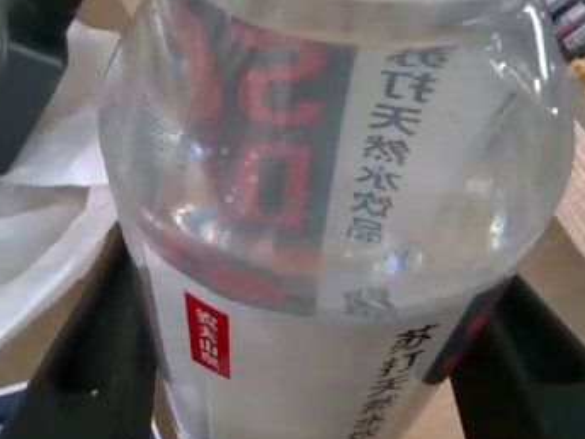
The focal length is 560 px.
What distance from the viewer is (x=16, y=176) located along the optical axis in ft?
1.082

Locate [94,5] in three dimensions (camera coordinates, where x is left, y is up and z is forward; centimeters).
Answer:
(16.9, 18.1, 46.7)

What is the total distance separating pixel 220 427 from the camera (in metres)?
0.096

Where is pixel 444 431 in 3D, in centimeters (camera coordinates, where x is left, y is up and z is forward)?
(-10.4, -14.6, 38.3)

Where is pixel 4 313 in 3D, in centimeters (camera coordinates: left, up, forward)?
(11.8, -3.9, 21.5)

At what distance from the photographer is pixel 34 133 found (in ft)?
1.070

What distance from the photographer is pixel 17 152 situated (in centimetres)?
32.1

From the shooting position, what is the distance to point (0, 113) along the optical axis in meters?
0.295

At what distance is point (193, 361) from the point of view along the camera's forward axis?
3.27 inches

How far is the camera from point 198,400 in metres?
0.093

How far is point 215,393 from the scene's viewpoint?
3.42 inches

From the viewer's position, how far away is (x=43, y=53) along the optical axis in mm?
279
